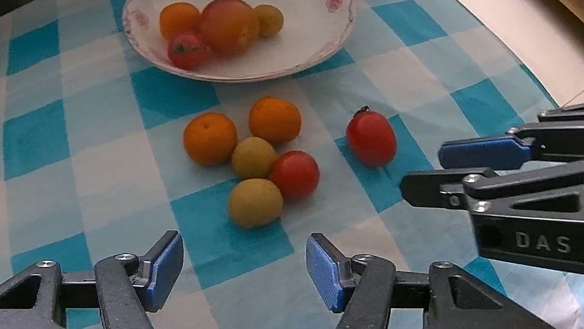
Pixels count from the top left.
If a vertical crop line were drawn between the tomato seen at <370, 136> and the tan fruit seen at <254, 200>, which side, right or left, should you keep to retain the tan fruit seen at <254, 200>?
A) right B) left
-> B)
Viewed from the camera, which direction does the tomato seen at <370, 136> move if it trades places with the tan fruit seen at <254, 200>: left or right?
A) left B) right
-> A)
